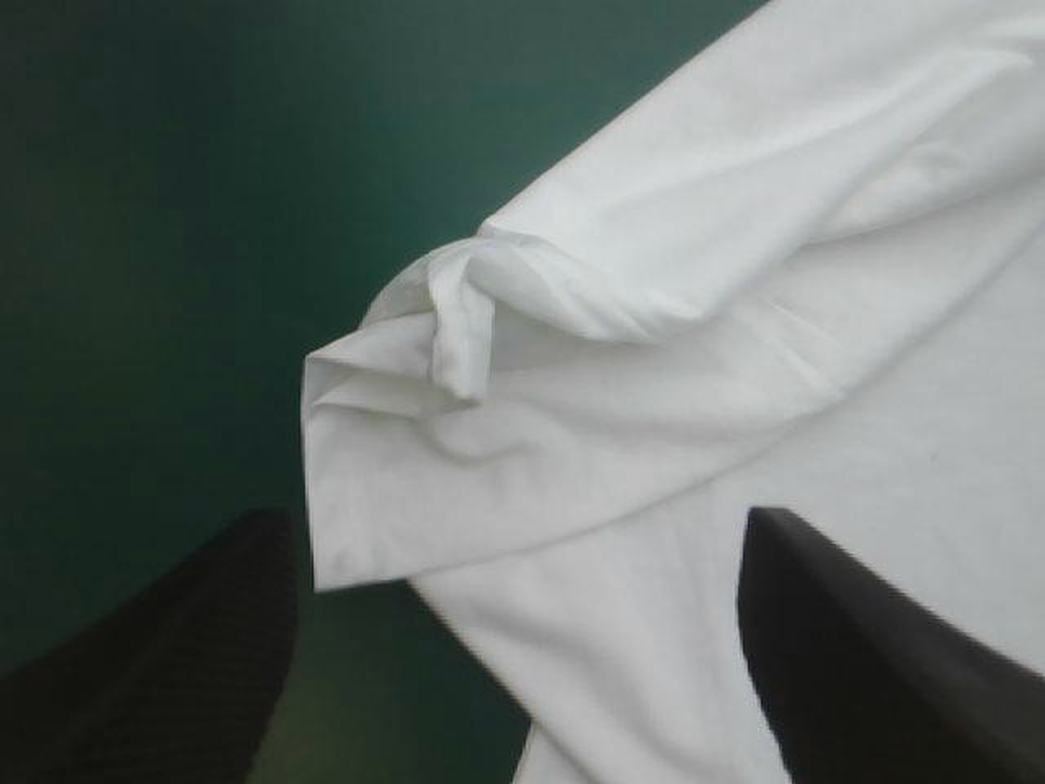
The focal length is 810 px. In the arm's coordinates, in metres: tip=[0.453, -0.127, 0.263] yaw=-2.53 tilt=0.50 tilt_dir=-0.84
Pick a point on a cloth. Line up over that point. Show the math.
Cloth: pixel (768, 294)
Where the gripper would land: (556, 501)
Gap right in the picture ≈ 0.081 m
Gap up in the picture ≈ 0.073 m
Picture right, in the arm's axes = (cos(yaw), sin(yaw)) = (cos(-2.53), sin(-2.53)) = (-0.819, -0.574)
Picture up, in the arm's axes = (-sin(yaw), cos(yaw)) = (0.574, -0.819)
Move = gap right × picture right + gap up × picture up = 0.081 × (-0.819, -0.574) + 0.073 × (0.574, -0.819) = (-0.024, -0.106) m
Goal = tip + move = (0.453, -0.127) + (-0.024, -0.106) = (0.429, -0.233) m
Distance to move = √((-0.024)² + (-0.106)²) = 0.109 m
Lined up already (within 0.02 m)? 0.109 ≥ 0.02, so no
